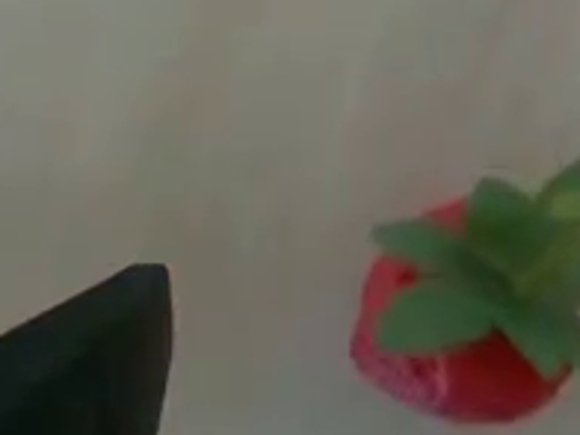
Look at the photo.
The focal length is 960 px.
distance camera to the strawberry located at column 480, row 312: 12.1 cm
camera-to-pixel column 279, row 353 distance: 15.8 cm
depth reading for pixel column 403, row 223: 14.7 cm
